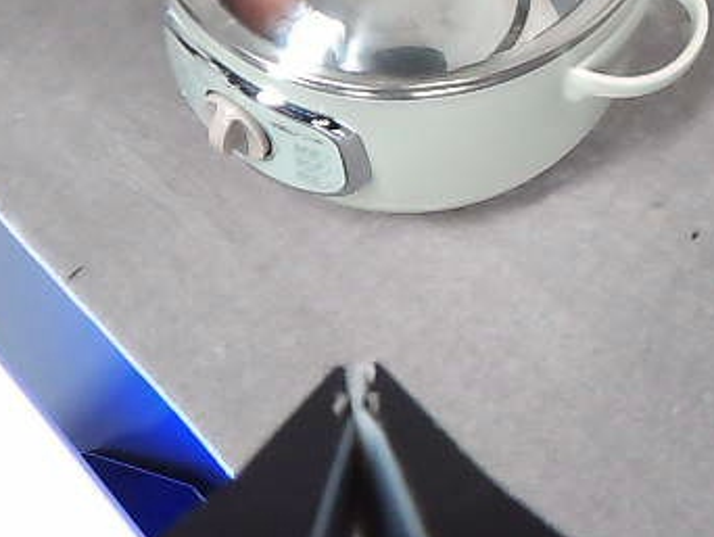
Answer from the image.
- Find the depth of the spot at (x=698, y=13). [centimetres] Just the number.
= 39.8
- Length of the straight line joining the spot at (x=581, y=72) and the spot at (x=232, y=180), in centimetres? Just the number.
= 21.2
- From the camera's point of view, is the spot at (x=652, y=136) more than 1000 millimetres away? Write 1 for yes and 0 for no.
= 0
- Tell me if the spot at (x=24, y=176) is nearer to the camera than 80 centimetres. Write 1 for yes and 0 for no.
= 1
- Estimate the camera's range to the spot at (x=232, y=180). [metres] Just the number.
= 0.523
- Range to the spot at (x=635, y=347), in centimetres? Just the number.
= 47.5
